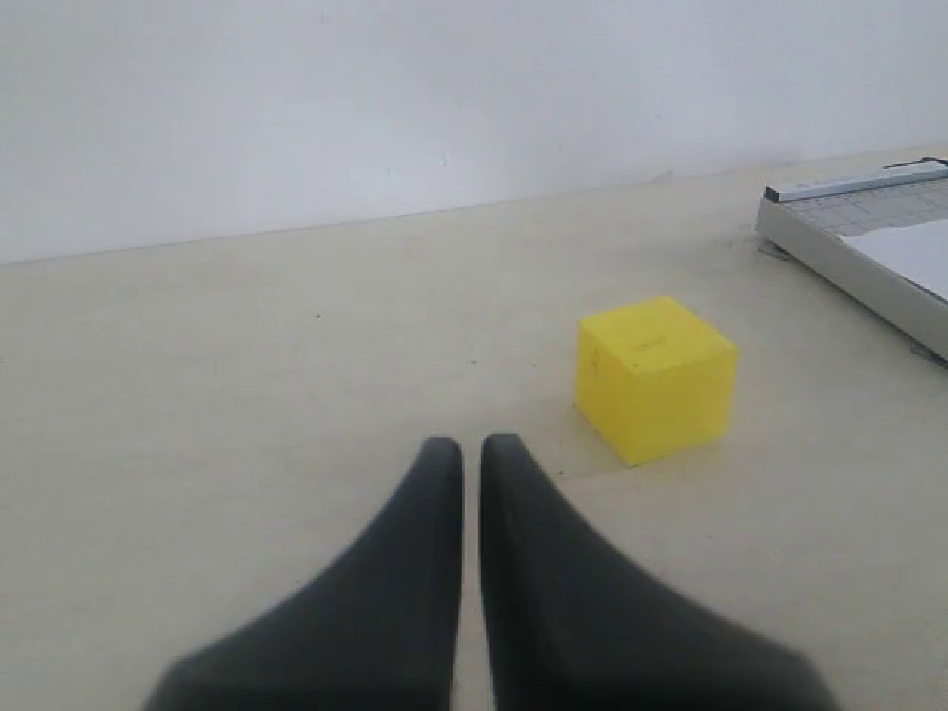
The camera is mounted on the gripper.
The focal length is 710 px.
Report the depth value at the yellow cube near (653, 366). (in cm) 36.2 centimetres
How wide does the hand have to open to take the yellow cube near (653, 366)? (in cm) 9.2 centimetres
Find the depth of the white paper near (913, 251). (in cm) 50.2 centimetres
